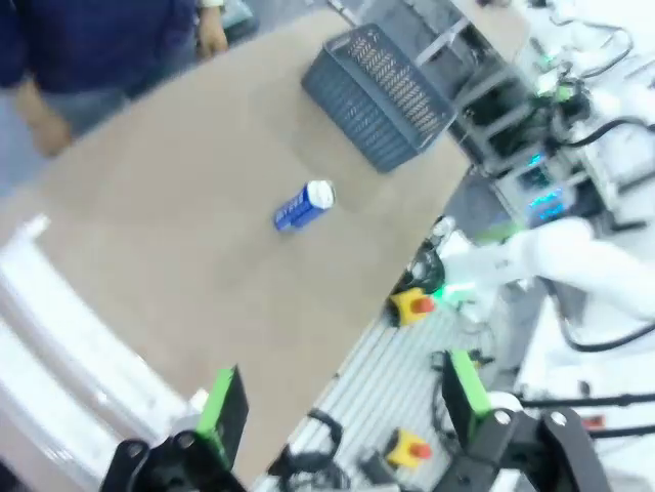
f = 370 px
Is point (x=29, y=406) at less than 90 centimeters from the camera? Yes.
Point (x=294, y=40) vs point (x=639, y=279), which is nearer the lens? Point (x=639, y=279).
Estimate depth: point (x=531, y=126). Approximately 226.7 centimeters.
